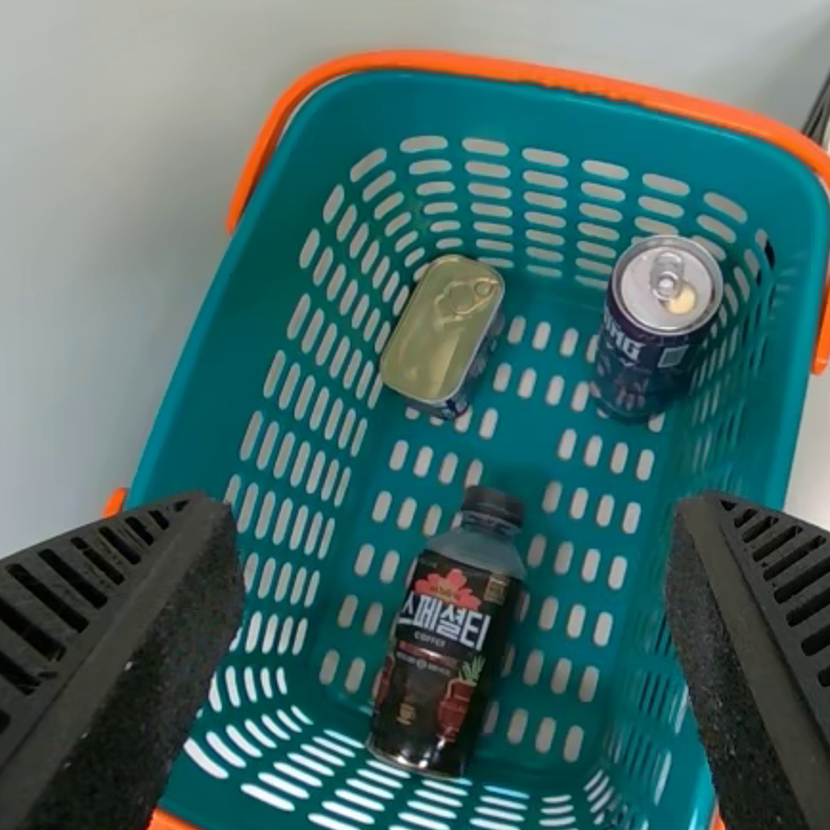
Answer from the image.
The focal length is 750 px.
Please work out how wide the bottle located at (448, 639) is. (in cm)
Approximately 6.6 centimetres
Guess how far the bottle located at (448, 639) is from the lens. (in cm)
Approximately 41.3 centimetres
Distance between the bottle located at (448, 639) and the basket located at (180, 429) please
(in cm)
Approximately 18.5 centimetres
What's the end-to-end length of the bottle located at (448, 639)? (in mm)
Approximately 162 millimetres
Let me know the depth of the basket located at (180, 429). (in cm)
Approximately 31.5 centimetres
